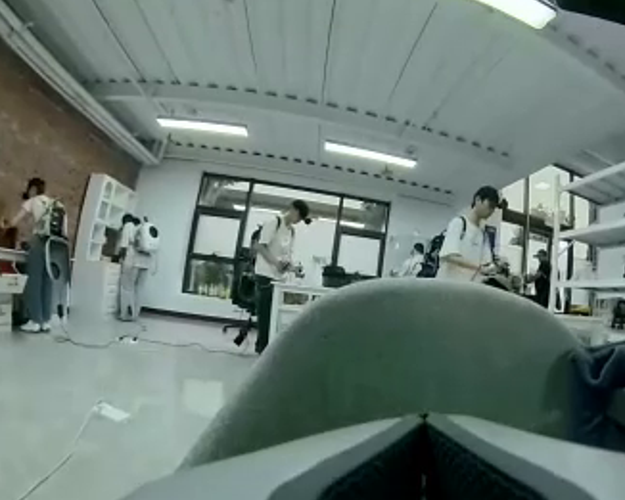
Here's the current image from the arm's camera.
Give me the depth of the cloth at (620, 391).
Around 0.11 m.
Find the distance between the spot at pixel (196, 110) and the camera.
Around 4.02 m.
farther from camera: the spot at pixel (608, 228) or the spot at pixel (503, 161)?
The spot at pixel (503, 161).
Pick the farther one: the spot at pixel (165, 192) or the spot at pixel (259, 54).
The spot at pixel (165, 192).
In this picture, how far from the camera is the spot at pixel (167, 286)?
Around 5.09 m.
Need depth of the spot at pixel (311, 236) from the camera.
Around 5.09 m.
